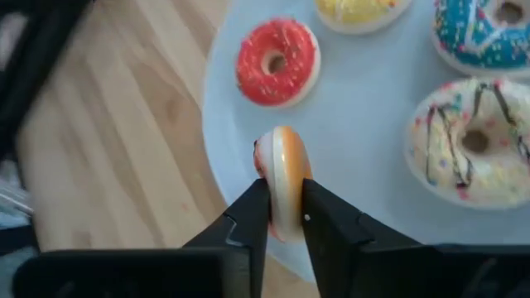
displacement to the orange donut at column 283, row 175, fingertip origin, gripper axes
Use cm.
left by 0.3 cm, then up by 1.1 cm, then back by 0.6 cm
Please give the horizontal and the vertical move that line up the jaws with the red donut at column 277, row 61.
[1] left by 0.3 cm, then down by 4.8 cm
[2] left by 0.3 cm, then up by 4.8 cm
2
Looking at this photo, what's the depth of the red donut at column 277, row 61?
[1] 56.6 cm
[2] 111.7 cm
[3] 28.7 cm
[4] 14.6 cm
4
